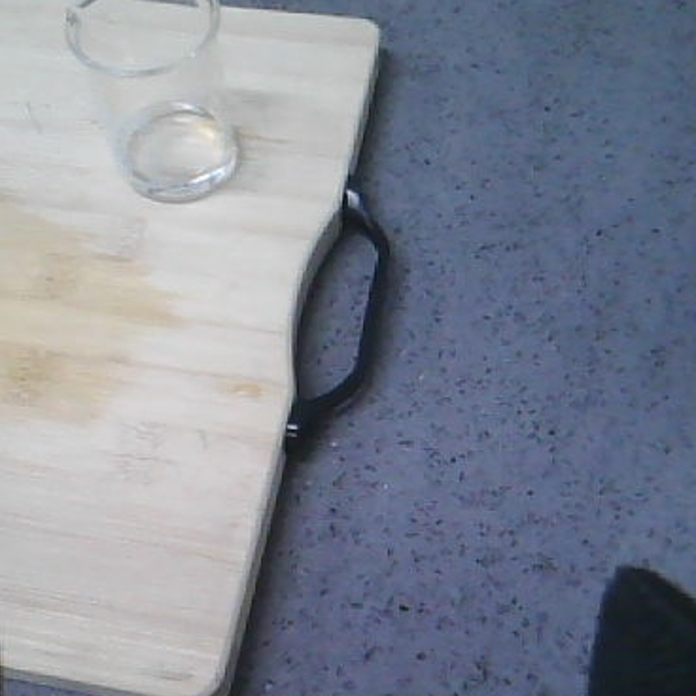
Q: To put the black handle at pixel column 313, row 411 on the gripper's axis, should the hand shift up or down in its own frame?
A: Go down.
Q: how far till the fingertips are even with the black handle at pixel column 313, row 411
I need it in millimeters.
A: About 169 millimeters, forward only.
